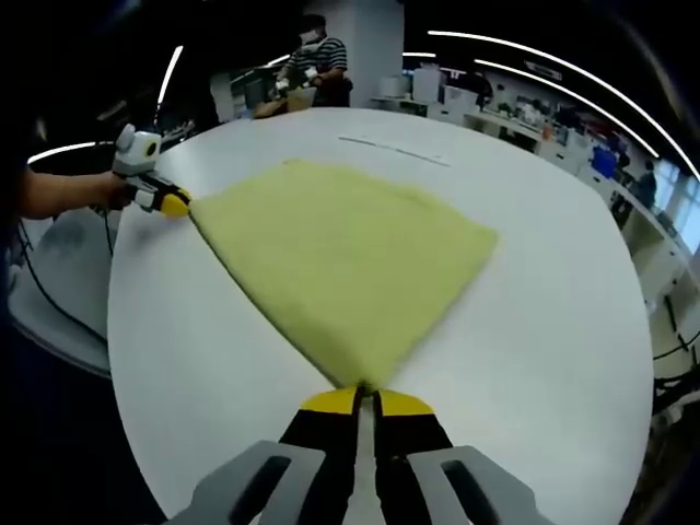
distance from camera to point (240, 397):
4.6 in
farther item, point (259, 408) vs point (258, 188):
point (258, 188)
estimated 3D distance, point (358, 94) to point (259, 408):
118.9 in
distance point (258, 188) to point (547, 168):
31.9 in
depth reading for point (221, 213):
10.0 in
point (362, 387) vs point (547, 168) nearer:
point (362, 387)
